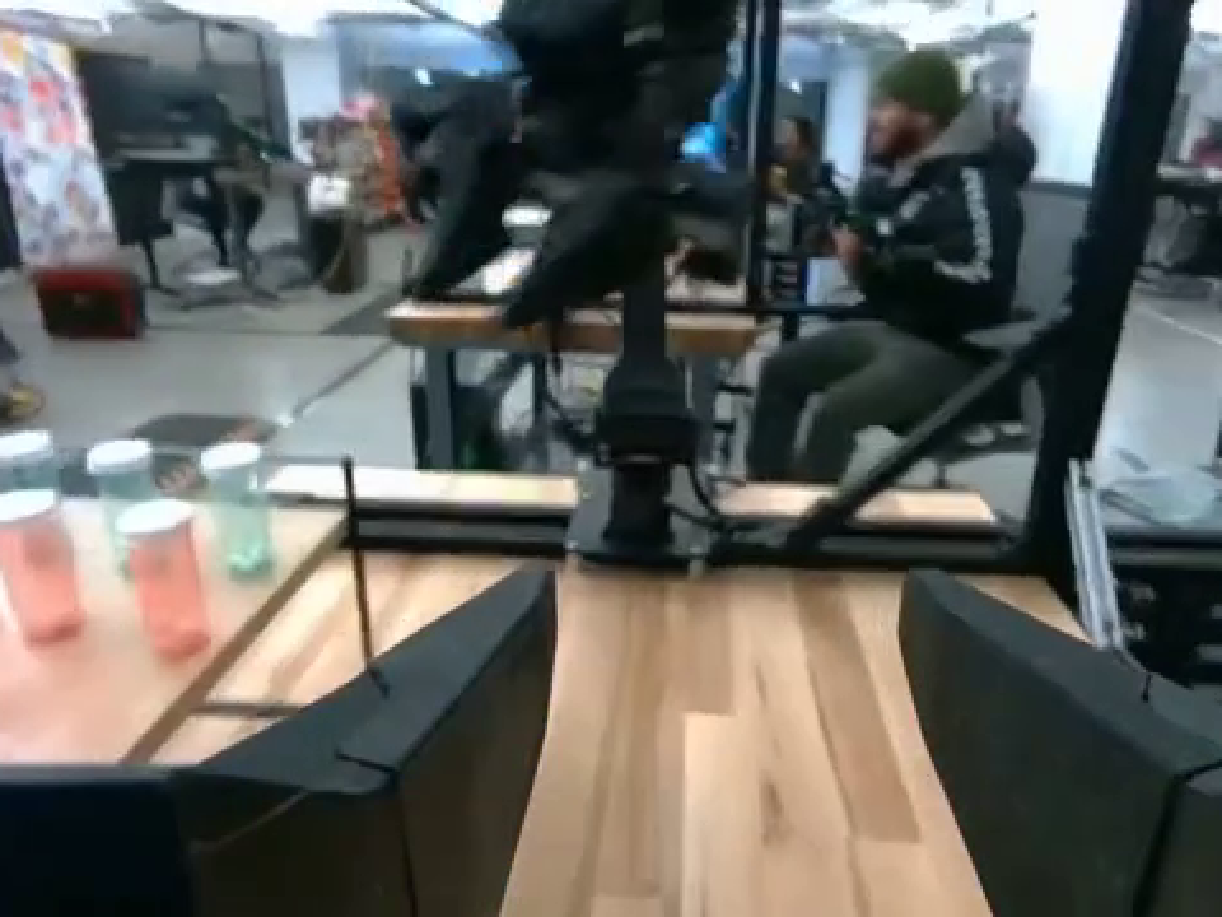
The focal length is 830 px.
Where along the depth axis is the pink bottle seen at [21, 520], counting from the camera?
320 millimetres.
